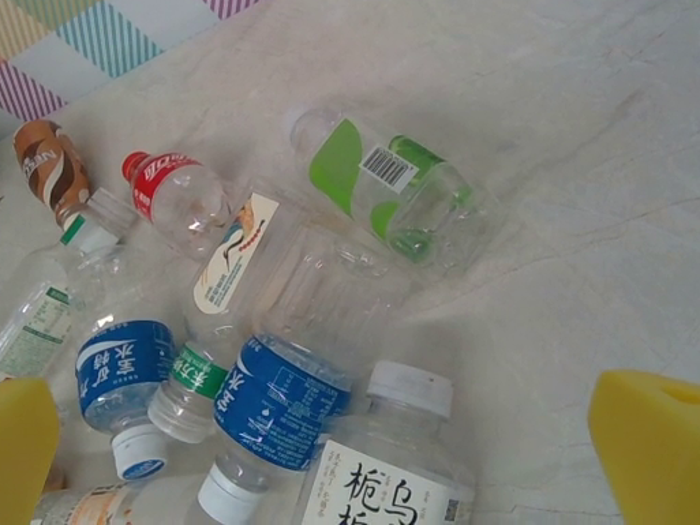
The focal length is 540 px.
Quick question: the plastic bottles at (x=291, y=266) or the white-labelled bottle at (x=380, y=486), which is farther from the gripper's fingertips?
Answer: The plastic bottles.
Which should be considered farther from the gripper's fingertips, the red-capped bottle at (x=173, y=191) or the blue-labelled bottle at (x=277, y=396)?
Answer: The red-capped bottle.
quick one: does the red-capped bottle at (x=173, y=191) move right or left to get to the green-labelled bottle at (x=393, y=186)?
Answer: Right.
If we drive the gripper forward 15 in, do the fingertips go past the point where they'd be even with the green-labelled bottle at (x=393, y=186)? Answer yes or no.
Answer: Yes.
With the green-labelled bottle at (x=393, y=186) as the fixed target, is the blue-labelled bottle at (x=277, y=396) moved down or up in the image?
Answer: Up.
